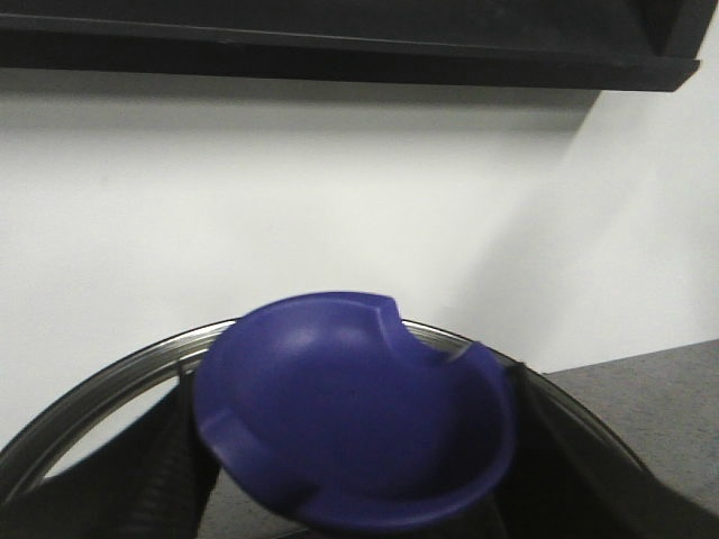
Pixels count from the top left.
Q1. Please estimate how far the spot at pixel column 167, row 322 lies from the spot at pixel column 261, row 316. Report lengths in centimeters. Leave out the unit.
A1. 29.3

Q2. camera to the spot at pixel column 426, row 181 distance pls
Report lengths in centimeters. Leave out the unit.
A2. 42.3

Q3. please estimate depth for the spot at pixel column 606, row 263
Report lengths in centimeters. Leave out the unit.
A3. 53.6

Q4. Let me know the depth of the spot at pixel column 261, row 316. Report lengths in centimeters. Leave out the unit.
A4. 12.0

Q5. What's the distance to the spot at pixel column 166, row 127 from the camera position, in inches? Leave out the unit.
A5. 13.2

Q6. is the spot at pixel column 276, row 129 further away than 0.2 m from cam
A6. Yes.

